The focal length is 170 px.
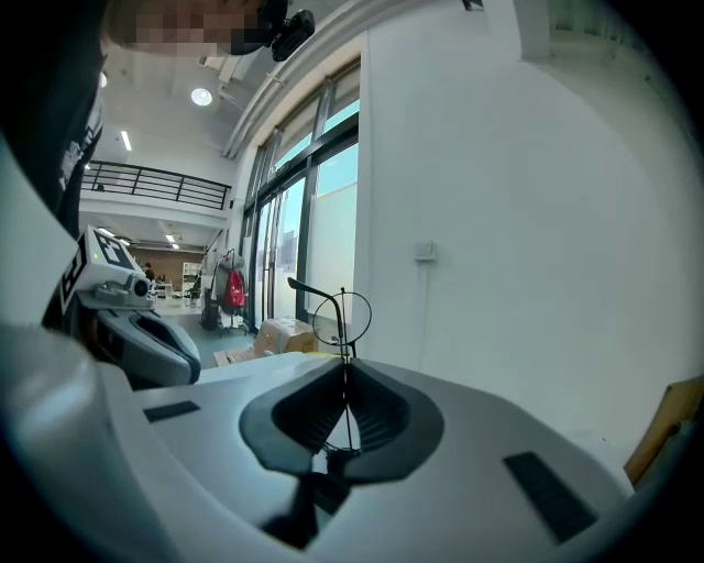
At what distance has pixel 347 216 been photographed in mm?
1395

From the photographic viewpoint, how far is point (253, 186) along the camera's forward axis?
10.678ft

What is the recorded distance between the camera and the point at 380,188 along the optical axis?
0.805m

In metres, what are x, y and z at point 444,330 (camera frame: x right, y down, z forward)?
(0.382, 0.216, 0.590)

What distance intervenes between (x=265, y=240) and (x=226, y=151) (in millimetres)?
3858

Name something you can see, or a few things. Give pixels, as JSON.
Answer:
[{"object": "thin black wire-framed glasses", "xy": [343, 337]}]

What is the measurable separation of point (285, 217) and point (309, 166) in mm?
748

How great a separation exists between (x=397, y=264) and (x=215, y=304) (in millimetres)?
3132

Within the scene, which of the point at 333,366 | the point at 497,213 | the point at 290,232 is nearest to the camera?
the point at 333,366

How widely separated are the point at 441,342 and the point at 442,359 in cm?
7.1

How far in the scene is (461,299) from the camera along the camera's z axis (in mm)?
557

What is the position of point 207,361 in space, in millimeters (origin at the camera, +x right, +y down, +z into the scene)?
(-1880, 1123, 1636)

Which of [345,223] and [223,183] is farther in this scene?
[223,183]

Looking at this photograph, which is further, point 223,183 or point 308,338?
point 223,183

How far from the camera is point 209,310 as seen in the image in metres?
2.420

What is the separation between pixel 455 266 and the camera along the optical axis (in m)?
0.576

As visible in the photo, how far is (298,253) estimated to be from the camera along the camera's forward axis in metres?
1.740

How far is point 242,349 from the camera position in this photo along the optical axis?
116.4cm
